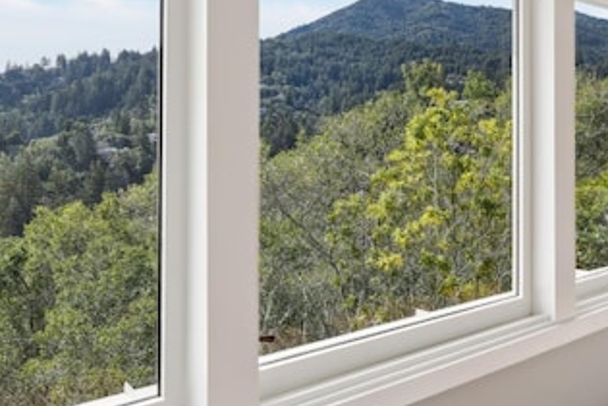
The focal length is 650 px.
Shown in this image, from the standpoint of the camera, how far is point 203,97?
3.92ft

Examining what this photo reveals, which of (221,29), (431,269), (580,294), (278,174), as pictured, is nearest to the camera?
(221,29)

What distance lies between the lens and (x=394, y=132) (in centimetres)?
164

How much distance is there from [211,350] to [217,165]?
0.33 metres

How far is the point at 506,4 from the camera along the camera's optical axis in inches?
72.1

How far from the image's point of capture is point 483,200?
72.1 inches

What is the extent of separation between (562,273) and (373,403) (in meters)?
0.78

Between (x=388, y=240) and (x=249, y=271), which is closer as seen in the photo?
(x=249, y=271)

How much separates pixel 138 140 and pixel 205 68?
0.19m

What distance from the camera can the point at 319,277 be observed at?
1.51 metres

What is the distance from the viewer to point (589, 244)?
6.97ft

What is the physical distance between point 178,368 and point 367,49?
0.83 m

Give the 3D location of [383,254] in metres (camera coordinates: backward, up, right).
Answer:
(-1.63, -0.12, 0.20)

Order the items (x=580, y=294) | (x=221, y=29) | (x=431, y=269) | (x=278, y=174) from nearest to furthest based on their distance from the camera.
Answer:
(x=221, y=29) < (x=278, y=174) < (x=431, y=269) < (x=580, y=294)

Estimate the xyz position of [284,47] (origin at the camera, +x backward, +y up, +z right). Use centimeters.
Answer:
(-142, 34, -4)

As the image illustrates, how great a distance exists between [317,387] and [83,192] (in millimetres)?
621

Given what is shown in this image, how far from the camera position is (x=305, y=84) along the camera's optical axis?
1.46 meters

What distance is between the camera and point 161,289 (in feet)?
4.15

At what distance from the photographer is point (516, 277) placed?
1.88 metres

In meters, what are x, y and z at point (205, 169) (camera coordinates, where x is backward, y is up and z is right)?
(-1.20, 0.06, -0.17)

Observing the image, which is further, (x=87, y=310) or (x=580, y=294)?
(x=580, y=294)

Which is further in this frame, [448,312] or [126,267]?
[448,312]

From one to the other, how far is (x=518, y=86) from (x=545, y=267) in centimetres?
54
